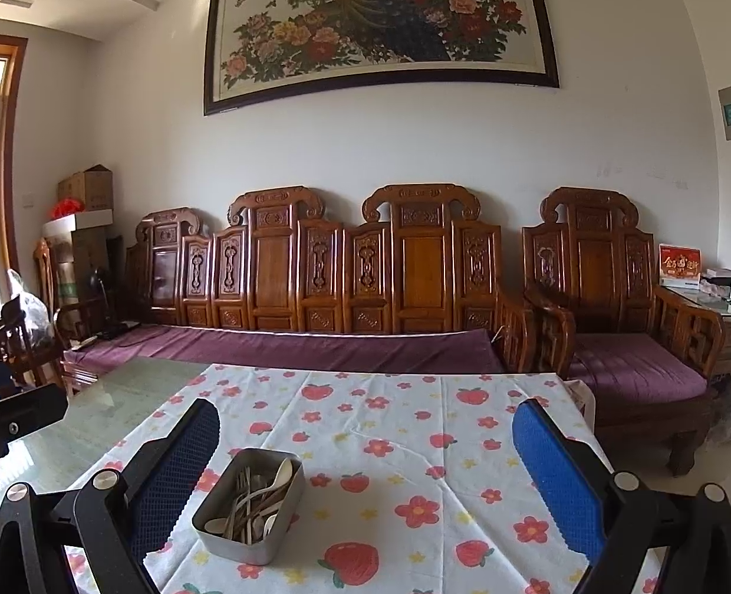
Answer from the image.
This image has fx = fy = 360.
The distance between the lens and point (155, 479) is 0.07 m.
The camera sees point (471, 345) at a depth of 1.36 m.
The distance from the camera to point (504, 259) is 1.56 m.
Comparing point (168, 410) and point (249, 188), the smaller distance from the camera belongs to point (168, 410).
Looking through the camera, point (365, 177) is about 1.62 m away.
